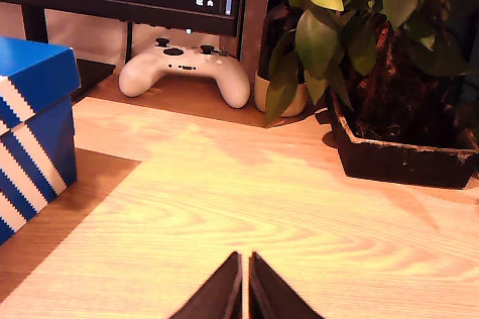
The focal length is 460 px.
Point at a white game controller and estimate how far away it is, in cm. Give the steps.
Location: (146, 68)
Opposite edges: (125, 65), (247, 78)
Size in pixels = sqrt((247 - 125)^2 + (78 - 65)^2) = 123 px
Real size ≈ 14.9 cm
Depth = focal length * real size / size in pixels = 460 * 14.9 / 123 = 55.7 cm
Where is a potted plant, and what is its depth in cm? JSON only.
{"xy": [377, 40], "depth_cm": 45.1}
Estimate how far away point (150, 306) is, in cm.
28.9
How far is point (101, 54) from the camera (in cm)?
63.6
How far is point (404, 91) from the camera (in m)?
0.48
